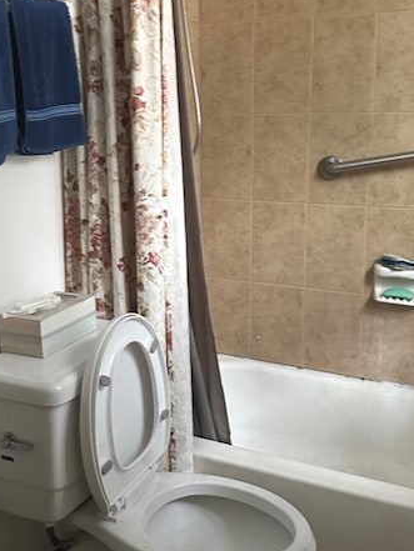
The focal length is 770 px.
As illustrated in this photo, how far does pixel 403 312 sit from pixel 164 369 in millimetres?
1061

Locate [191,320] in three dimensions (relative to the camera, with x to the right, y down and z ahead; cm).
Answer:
(-5, 13, 230)

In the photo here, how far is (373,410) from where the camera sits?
9.07 feet

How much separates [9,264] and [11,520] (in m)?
0.70

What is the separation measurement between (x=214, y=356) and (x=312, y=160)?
0.86m

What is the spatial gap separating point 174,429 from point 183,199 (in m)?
0.65

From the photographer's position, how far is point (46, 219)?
2117 mm

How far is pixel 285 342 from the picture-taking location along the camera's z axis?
9.69ft

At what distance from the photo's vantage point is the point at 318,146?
9.01 feet

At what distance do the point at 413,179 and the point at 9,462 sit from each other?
64.0 inches

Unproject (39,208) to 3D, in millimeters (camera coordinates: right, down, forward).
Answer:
(-461, -186, 2082)

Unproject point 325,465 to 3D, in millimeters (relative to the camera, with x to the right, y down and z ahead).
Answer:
(416, 669, 2732)

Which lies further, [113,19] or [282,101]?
[282,101]

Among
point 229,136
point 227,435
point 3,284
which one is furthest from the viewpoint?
point 229,136

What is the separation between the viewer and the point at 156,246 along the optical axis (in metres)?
2.05

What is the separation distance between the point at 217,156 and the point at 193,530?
4.73ft

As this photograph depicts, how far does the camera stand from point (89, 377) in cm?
175

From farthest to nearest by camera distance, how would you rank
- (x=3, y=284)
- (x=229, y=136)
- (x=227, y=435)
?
(x=229, y=136)
(x=227, y=435)
(x=3, y=284)

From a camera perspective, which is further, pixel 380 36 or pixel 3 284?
pixel 380 36

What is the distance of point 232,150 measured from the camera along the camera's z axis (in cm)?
289

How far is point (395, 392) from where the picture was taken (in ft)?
8.98

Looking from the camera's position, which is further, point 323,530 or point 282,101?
point 282,101

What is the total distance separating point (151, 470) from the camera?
2.02m
